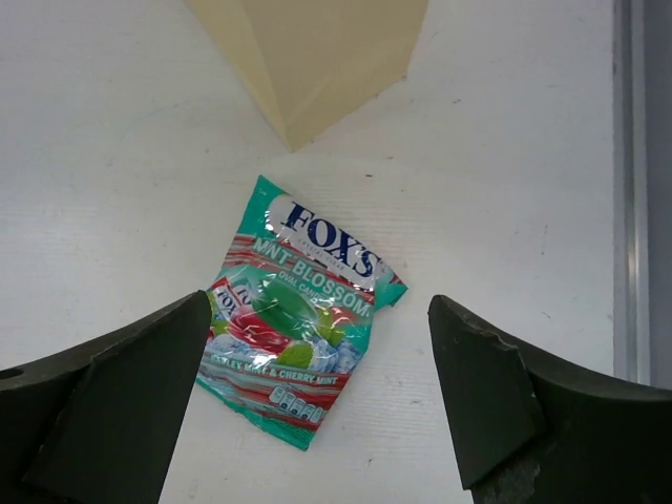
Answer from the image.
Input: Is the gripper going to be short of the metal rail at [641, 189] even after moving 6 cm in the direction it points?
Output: Yes.
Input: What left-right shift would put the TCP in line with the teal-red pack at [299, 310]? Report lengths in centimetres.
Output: 1.9 cm to the left.
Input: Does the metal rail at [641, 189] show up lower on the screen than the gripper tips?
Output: No.
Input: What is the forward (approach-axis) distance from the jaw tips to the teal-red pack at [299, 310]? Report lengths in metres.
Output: 0.070 m.
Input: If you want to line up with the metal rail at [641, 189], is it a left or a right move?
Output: Right.
